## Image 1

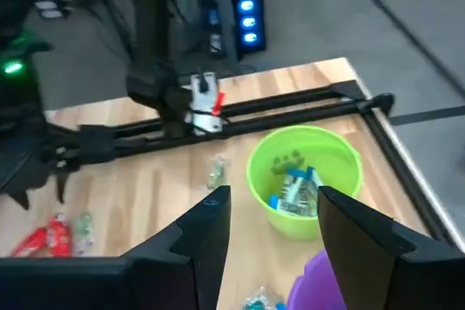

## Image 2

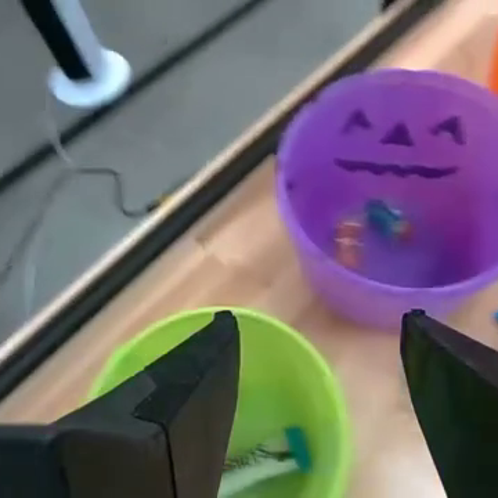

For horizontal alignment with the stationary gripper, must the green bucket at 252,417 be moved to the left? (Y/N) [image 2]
N
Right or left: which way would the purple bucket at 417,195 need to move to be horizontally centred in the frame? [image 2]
left
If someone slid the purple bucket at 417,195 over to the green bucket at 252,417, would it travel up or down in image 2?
down
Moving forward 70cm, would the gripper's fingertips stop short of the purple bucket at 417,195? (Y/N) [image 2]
N
